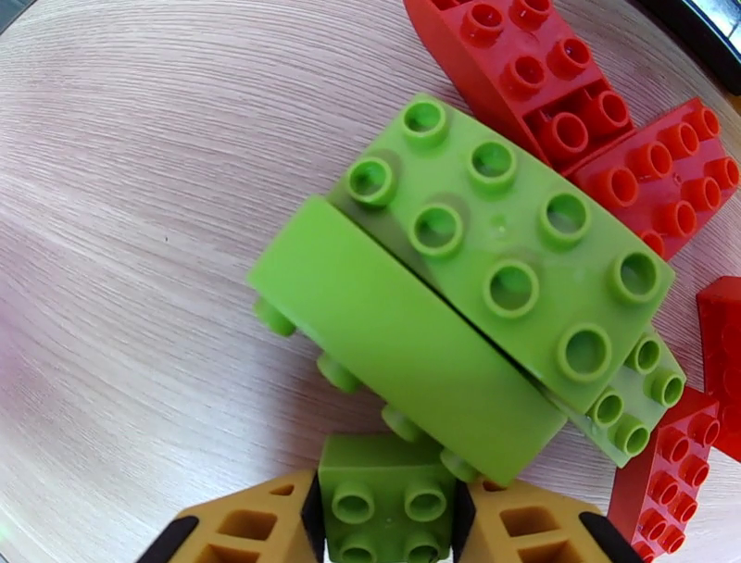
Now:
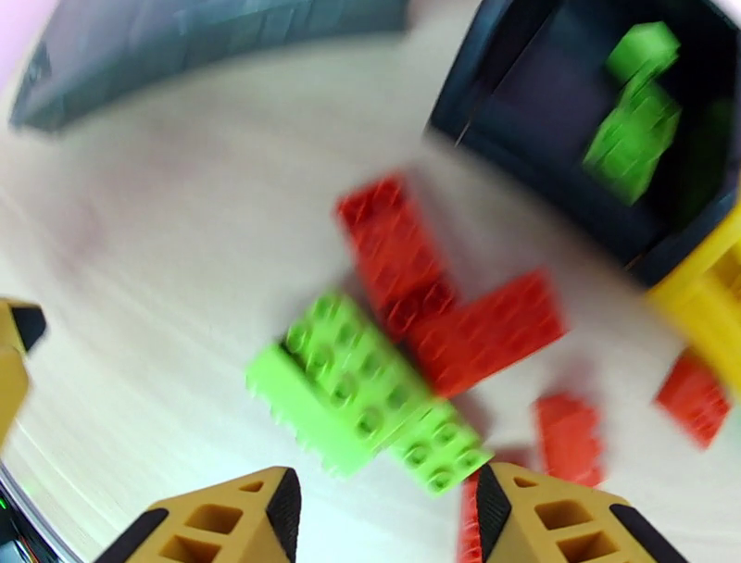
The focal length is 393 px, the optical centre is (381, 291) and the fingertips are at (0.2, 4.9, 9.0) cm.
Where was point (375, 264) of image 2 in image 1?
[498, 56]
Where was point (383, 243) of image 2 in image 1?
[501, 26]
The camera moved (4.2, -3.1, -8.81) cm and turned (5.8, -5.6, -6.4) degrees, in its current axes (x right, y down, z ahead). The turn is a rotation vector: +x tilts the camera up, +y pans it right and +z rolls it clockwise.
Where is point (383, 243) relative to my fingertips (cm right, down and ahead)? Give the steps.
Same point in image 1: (501, 26)
Lens distortion: too large to triangulate
Depth by eye ≈ 16.0 cm
Right of the camera = (x - centre x) * depth / focal length = (383 - 381) * 16.0 / 393 = 0.1 cm
Down from the camera = (y - centre y) * depth / focal length = (243 - 291) * 16.0 / 393 = -2.0 cm
From the fingertips = (right, down, depth) - fingertips = (0.1, -2.0, 16.0) - (0.2, 4.9, 9.0) = (-0.1, -6.9, 7.0) cm
Between the fingers? no
